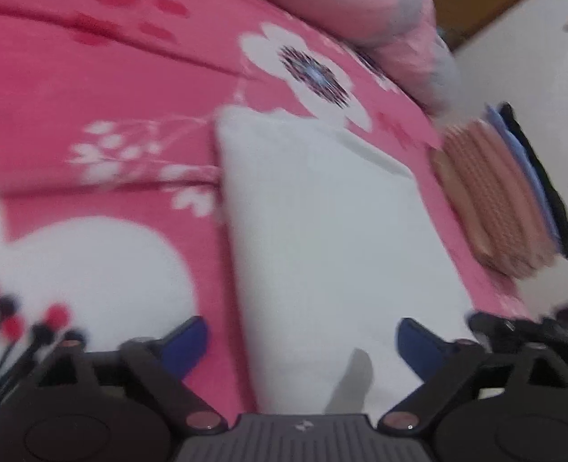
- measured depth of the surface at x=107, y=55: 202 millimeters
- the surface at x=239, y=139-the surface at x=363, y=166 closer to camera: the surface at x=239, y=139
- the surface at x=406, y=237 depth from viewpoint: 246 millimeters
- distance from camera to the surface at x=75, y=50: 181 millimeters
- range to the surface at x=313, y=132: 248 millimeters
